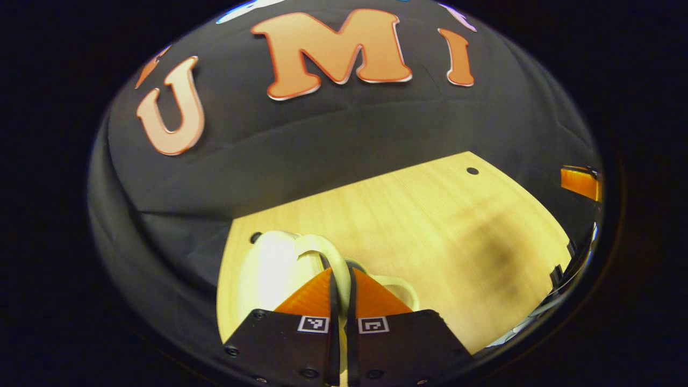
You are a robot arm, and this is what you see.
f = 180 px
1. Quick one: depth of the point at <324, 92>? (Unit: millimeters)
355
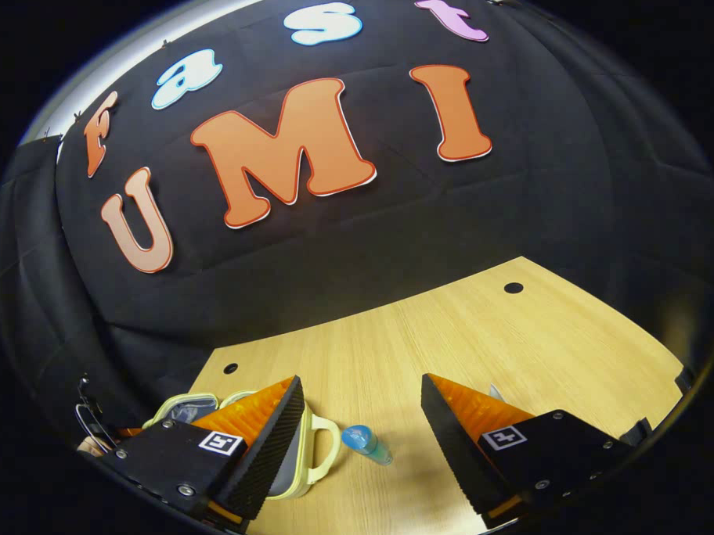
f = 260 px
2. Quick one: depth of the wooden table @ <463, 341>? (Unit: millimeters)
467
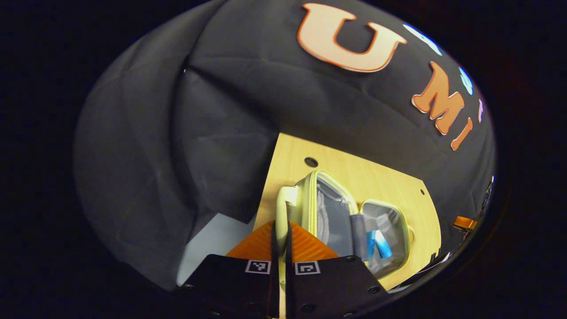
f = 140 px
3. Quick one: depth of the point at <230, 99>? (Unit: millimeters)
458
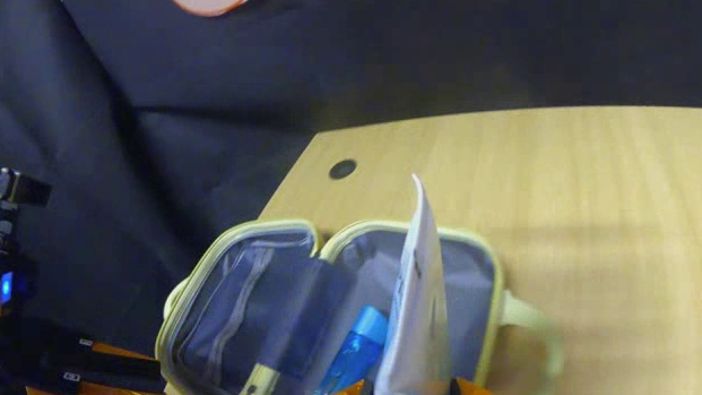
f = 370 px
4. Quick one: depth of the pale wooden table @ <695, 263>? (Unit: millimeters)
251
